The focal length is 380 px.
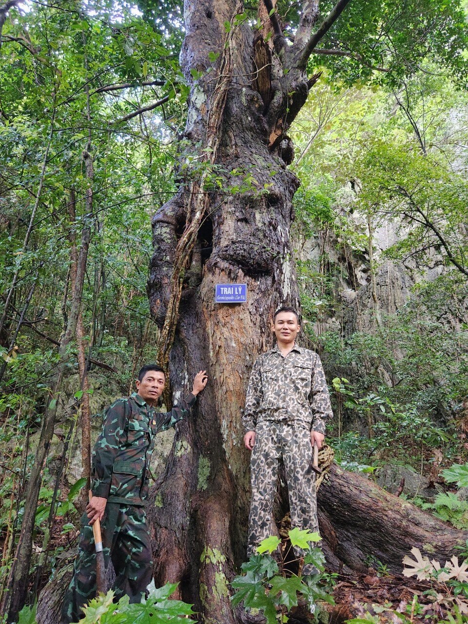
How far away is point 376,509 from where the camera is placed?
3.34 m

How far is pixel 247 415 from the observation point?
121 inches

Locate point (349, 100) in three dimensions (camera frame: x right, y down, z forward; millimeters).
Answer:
(3813, -7005, 12500)

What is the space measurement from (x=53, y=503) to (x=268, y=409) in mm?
1933

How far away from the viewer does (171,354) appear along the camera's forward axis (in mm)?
3848

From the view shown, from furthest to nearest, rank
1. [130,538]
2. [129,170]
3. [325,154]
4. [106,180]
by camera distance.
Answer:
1. [325,154]
2. [129,170]
3. [106,180]
4. [130,538]

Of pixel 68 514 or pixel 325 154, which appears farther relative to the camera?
pixel 325 154

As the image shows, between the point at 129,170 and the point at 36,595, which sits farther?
the point at 129,170

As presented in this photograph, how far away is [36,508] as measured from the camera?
300cm

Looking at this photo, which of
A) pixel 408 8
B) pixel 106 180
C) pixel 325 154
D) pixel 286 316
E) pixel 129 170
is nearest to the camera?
pixel 286 316

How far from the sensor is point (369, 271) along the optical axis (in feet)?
40.3

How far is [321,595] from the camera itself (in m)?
2.34

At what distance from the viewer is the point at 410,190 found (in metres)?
7.66

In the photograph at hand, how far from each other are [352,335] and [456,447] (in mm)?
3247

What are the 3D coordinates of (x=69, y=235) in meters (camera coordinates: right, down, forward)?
(-1.71, -0.80, 3.93)

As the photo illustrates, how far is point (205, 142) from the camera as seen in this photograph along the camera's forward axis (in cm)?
424

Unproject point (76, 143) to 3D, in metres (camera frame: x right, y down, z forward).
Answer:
(-1.67, -1.79, 4.02)

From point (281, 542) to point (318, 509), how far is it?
0.62 metres

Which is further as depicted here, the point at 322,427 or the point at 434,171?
the point at 434,171

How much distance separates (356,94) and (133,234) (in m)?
11.0

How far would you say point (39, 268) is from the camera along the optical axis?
3342 millimetres

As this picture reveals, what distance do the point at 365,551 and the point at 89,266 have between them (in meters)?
5.80

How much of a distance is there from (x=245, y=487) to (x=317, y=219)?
8112mm
